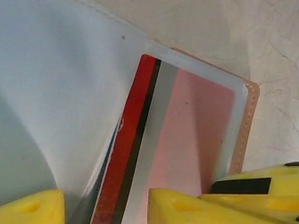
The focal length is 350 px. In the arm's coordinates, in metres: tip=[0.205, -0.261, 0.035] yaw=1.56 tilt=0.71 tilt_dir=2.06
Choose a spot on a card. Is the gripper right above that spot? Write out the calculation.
Card: at (130, 128)
Going straight down, the gripper lands at: (89, 197)
Gap right in the picture ≈ 0.015 m
Gap up in the picture ≈ 0.017 m
Picture right, in the arm's axes = (cos(yaw), sin(yaw)) = (cos(1.56), sin(1.56)) = (0.011, 1.000)
Picture up, in the arm's axes = (-sin(yaw), cos(yaw)) = (-1.000, 0.011)
Move = gap right · picture right + gap up · picture up = 0.015 · (0.011, 1.000) + 0.017 · (-1.000, 0.011) = (-0.017, 0.015) m
New position = tip + move = (0.205, -0.261) + (-0.017, 0.015) = (0.188, -0.246) m
Length of the move = √((-0.017)² + 0.015²) = 0.023 m
Lined up (within 0.02 m)? 0.023 ≥ 0.02, so no
